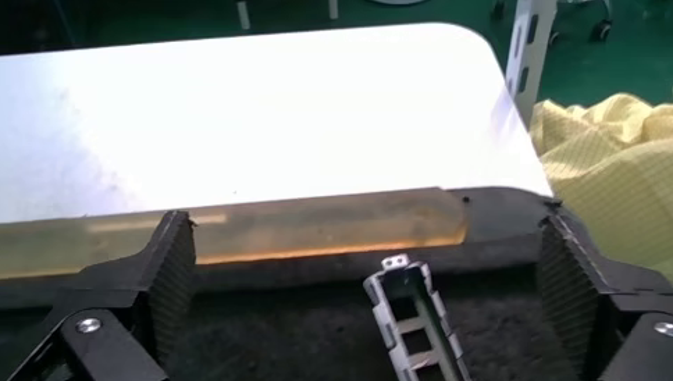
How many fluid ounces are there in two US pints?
32 US fluid ounces
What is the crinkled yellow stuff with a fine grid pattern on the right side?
Yellow fabric or sheeting
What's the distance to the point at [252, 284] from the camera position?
Approx. 34 centimetres.
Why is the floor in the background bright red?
It isn't red; it's green.
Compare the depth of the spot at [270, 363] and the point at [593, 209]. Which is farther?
The point at [593, 209].
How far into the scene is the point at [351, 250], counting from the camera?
Approx. 36 centimetres.
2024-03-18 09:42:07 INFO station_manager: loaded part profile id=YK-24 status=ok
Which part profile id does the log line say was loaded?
The log line says part profile YK-24 was loaded.
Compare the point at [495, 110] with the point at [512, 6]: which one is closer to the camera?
The point at [495, 110].
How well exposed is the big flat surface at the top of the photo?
It is overexposed, with much of it washed out to plain white.
